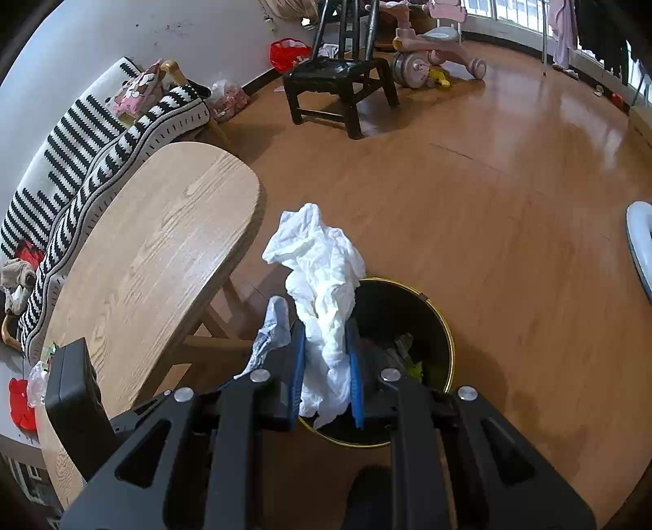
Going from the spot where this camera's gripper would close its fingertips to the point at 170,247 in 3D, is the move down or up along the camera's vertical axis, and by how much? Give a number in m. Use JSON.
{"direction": "up", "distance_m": 0.059}

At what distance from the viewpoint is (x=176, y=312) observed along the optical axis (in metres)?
0.20

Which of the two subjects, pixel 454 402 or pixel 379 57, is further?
pixel 379 57

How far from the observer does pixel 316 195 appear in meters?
0.84

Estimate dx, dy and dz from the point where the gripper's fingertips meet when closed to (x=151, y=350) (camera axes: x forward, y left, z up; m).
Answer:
(0.062, 0.174, -0.046)

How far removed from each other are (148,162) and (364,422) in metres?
0.66

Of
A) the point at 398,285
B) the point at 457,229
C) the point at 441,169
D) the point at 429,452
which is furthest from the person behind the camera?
the point at 441,169

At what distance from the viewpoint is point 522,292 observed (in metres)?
0.50

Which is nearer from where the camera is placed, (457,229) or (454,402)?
(454,402)

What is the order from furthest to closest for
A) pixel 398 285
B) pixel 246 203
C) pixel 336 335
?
1. pixel 398 285
2. pixel 246 203
3. pixel 336 335

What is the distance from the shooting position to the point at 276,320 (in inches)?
7.80

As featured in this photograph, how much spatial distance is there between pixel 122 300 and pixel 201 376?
18.25 inches

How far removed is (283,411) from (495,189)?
0.87 metres

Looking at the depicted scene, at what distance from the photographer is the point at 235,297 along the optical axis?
738 mm

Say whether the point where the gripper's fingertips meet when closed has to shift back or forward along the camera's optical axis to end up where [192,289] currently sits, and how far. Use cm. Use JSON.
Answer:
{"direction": "forward", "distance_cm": 7.8}

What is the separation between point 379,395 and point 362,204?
73.8 cm

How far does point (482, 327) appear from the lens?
505mm

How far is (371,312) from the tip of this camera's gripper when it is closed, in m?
0.35

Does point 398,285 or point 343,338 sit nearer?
point 343,338

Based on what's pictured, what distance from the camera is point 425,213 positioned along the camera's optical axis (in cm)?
68.7

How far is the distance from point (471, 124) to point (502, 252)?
64.2 cm

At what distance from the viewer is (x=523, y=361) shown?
16.96 inches

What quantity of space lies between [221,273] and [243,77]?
80.30 inches

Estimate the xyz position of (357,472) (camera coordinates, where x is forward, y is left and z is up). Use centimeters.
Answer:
(43.3, -6.9, -47.7)

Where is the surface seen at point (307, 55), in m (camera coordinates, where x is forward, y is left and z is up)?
(1.491, 0.167, 1.733)

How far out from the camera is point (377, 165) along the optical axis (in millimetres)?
827

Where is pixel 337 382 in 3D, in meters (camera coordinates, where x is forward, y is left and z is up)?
(0.099, -0.004, -0.050)
